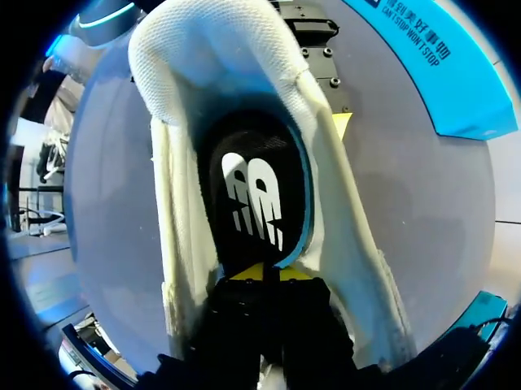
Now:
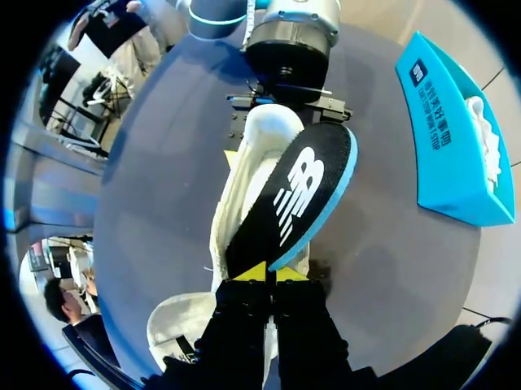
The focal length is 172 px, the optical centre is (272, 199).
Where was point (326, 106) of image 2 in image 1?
[295, 16]
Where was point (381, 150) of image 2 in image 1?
[375, 80]
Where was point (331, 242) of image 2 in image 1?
[368, 223]
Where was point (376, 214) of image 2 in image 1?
[404, 163]
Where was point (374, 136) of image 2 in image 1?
[359, 65]
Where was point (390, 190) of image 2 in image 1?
[406, 126]
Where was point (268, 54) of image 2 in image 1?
moved
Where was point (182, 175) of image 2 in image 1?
[133, 216]
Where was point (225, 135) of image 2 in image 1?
hidden
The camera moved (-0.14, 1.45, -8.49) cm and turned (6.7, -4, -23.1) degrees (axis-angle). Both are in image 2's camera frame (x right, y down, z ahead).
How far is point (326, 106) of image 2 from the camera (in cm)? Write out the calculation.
Match in image 1: (295, 16)
Lens distortion: too large to triangulate
Depth ~ 14.2 cm
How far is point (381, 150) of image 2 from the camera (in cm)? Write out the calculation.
Match in image 1: (375, 80)
Lens distortion: too large to triangulate
Depth ~ 22.1 cm
